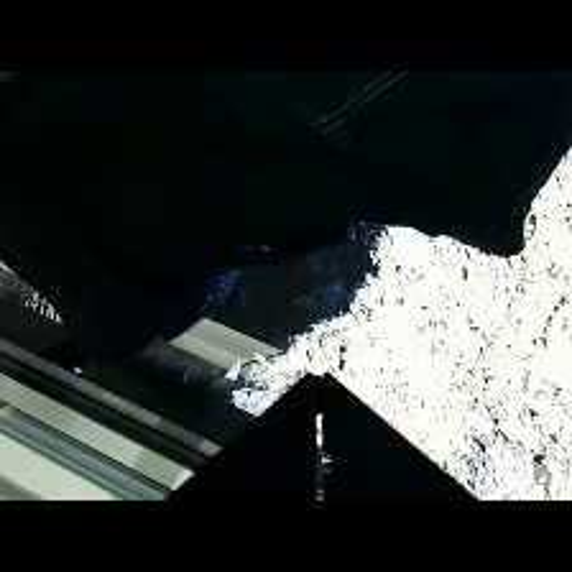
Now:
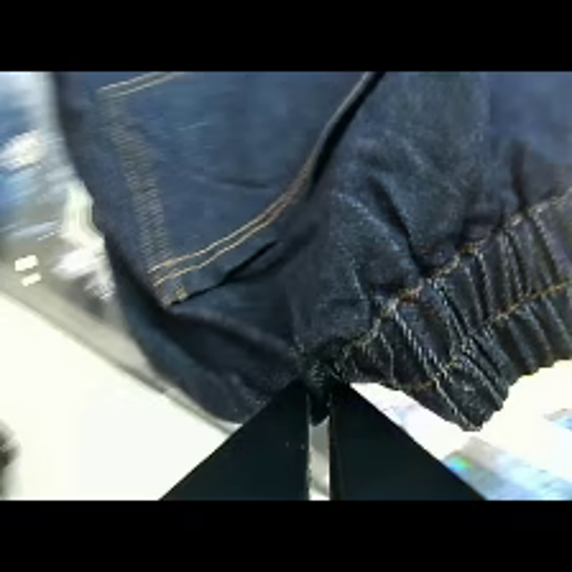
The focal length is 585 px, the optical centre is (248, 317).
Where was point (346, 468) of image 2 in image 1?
on the gripper
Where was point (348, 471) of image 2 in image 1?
on the gripper
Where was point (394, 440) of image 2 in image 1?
on the gripper
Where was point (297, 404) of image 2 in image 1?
on the gripper
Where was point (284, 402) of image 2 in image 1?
on the gripper
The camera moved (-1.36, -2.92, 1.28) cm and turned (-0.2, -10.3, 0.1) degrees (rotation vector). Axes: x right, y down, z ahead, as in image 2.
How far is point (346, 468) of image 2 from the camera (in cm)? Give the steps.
In image 1: it moves with the camera, so can't triangulate
Depth ≈ 11.4 cm
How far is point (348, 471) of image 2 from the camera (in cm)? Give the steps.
In image 1: it moves with the camera, so can't triangulate
Depth ≈ 11.3 cm
